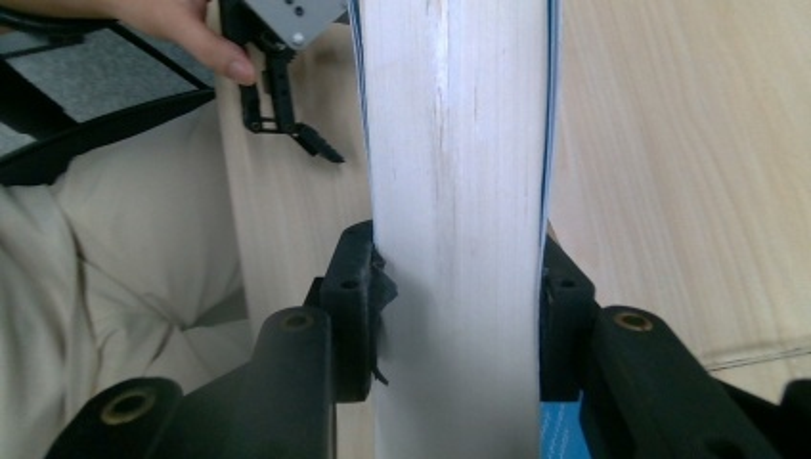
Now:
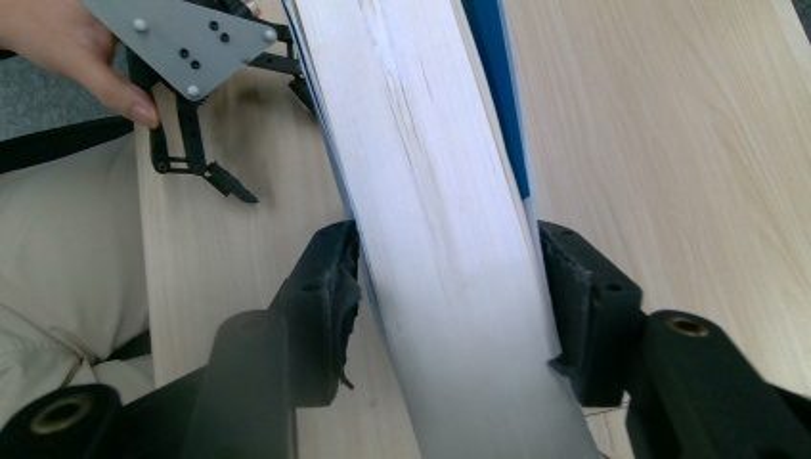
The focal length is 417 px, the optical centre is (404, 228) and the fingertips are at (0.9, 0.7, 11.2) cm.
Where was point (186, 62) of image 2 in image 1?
[290, 8]
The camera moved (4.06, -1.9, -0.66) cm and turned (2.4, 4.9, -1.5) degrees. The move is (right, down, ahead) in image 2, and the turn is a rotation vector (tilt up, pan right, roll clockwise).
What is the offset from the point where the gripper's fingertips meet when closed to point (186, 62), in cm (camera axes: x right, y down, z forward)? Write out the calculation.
Same point in image 1: (290, 8)
Lens distortion: small
Corrected for the turn = (290, 8) rotated by (-2.4, -4.9, 1.5) degrees = (259, 21)
Disparity in x = 259 - 186 = 73 px
Pixels from centre = 259 - 404 = -145 px
Depth = (focal length * move right - pixels from centre * move ahead) / disparity = (417 * 4.06 - (-145) * (-0.66)) / 73 = (1693.02 - 95.7) / 73 = 1597.32 / 73 = 21.9 cm
Right of the camera ≈ -11.6 cm
Down from the camera ≈ -8.8 cm
Offset = (right, down, depth) - fingertips = (-11.6, -8.8, 21.9) - (0.9, 0.7, 11.2) = (-12.5, -9.5, 10.7) cm
Would the fingertips close on that exact spot? no
